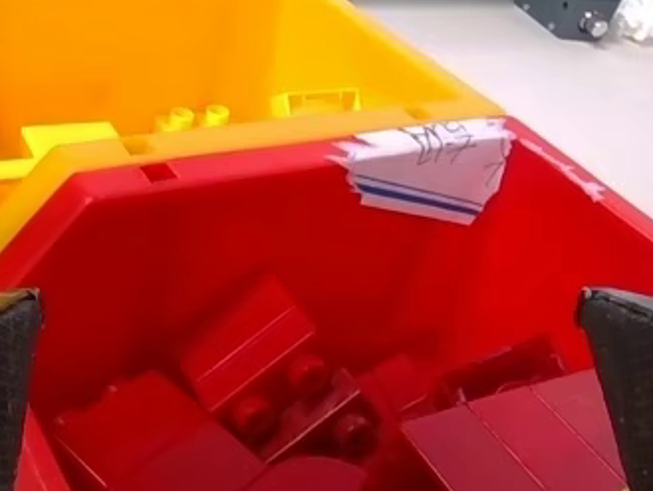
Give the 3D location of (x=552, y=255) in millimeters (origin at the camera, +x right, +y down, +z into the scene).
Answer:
(60, 3, 221)

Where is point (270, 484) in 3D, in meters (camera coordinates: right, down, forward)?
(-0.012, 0.051, 0.166)

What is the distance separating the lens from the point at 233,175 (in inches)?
6.80

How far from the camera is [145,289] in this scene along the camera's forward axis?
0.174 metres

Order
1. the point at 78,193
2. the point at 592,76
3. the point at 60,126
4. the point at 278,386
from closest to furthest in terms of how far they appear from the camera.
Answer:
the point at 78,193
the point at 278,386
the point at 60,126
the point at 592,76

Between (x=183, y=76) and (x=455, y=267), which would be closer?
(x=455, y=267)

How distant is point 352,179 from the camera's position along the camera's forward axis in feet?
0.641

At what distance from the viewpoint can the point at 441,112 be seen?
22.4 cm

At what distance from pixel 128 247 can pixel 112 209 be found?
12 millimetres

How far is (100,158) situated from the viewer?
0.535 ft

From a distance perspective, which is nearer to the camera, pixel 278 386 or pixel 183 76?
pixel 278 386

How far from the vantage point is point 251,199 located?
17.9 centimetres

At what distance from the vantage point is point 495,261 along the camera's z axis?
0.234 metres

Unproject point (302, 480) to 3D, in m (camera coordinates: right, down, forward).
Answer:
(-0.005, 0.051, 0.169)

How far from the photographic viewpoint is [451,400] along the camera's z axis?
200 millimetres

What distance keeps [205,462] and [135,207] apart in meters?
0.056

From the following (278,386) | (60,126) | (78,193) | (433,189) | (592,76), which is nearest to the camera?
(78,193)

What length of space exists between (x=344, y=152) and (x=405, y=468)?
78 millimetres

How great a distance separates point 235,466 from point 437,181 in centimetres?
9.4

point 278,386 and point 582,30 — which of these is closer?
point 278,386

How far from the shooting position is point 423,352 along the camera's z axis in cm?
24.5

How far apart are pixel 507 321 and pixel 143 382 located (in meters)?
0.109

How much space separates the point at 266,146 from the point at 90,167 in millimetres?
45
